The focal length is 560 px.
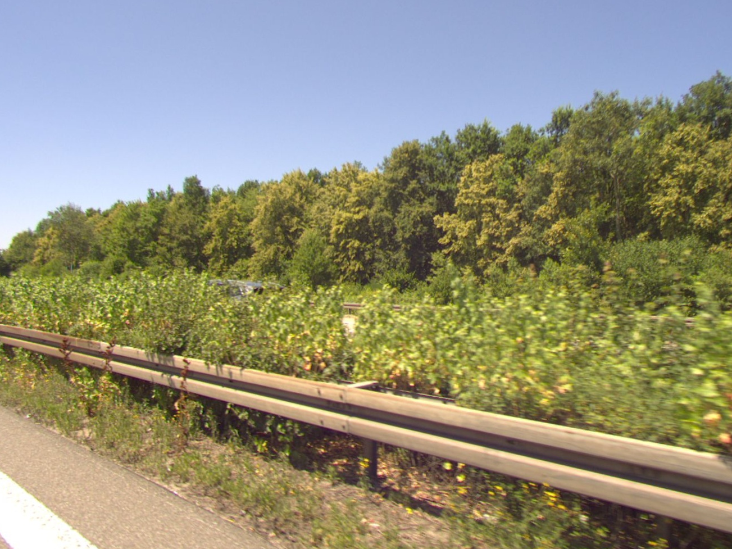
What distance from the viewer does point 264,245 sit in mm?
60378

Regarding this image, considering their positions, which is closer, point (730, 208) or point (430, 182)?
point (730, 208)

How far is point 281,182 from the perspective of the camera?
234 feet

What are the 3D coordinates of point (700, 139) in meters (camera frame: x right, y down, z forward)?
(21.05, -8.29, 34.01)

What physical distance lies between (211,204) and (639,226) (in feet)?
186

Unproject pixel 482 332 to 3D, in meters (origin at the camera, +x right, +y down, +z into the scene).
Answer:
(0.76, 0.36, 3.60)

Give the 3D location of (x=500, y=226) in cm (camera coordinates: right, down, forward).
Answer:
(1042, -359, 4277)

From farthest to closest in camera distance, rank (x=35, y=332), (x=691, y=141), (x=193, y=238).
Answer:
(x=193, y=238) > (x=691, y=141) > (x=35, y=332)

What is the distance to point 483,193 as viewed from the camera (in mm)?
43340

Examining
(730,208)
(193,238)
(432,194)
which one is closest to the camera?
(730,208)

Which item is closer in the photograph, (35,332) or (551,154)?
(35,332)

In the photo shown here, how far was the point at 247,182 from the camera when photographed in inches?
2887

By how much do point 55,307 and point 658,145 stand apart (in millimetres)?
37183

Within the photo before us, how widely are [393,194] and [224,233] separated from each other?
1094 inches

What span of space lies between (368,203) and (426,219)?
20.9ft

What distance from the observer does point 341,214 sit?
53.2 metres

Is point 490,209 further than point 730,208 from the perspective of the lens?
Yes

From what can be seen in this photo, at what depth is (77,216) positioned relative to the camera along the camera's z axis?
7152 cm

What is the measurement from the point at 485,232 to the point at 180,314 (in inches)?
1605

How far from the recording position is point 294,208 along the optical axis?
194 feet

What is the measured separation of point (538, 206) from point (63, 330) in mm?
37920

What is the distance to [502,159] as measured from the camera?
4503 centimetres

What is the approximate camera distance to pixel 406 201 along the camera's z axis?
50.0 meters
